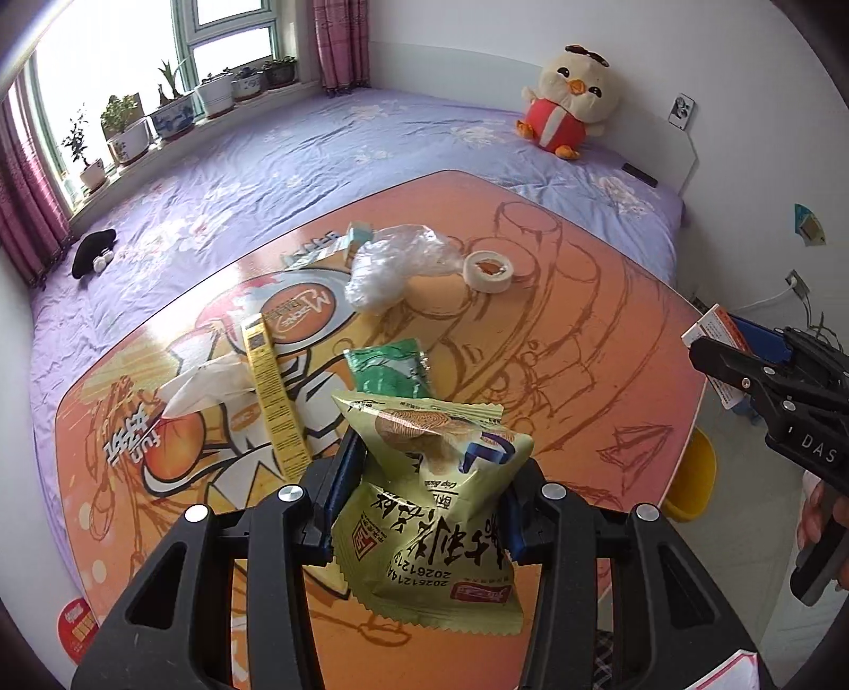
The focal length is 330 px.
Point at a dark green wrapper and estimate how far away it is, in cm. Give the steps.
Location: (390, 368)
Edges: (353, 381), (425, 366)
Apparent size = √((425 − 353)² + (381 − 366)²) = 74 px
Real size ≈ 4.3 cm
Distance from the camera = focal length × real size ÷ apparent size = 330 × 4.3 ÷ 74 = 19.2 cm
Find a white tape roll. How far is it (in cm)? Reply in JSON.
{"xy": [488, 269], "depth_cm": 24.8}
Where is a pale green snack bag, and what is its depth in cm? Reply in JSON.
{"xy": [430, 509], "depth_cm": 8.0}
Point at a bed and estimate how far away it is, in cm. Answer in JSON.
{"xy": [318, 148], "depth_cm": 100.2}
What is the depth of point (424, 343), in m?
0.21
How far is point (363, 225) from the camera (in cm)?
26.2
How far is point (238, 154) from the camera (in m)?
1.02
